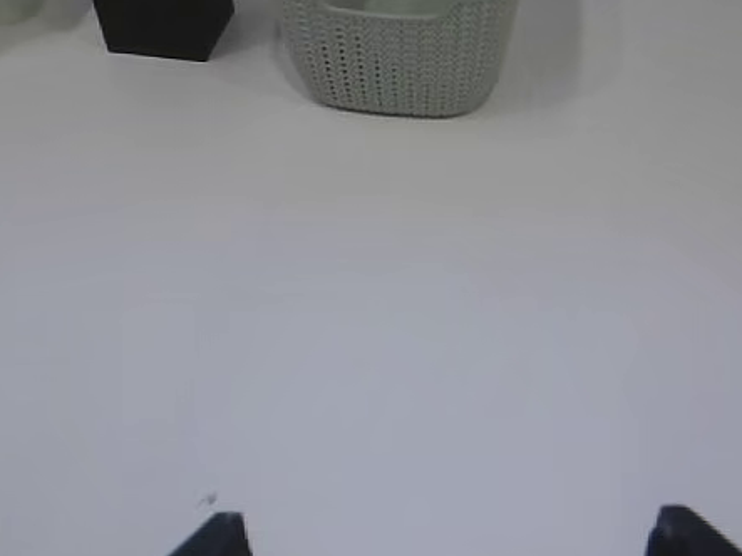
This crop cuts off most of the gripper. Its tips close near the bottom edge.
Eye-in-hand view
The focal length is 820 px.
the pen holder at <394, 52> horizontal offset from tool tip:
Left: 2.2 cm
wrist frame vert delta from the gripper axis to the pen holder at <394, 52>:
Up: 3.6 cm
